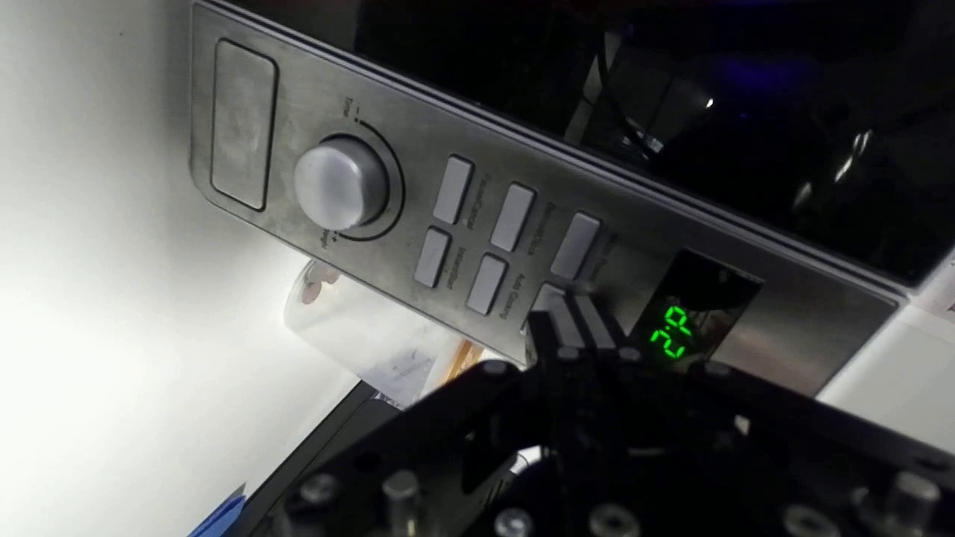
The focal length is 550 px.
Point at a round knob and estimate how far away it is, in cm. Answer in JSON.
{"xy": [336, 186], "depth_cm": 19.1}
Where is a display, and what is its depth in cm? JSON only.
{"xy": [697, 303], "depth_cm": 16.8}
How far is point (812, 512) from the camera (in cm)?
7.4
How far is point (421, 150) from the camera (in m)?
0.185
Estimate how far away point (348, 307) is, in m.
0.487
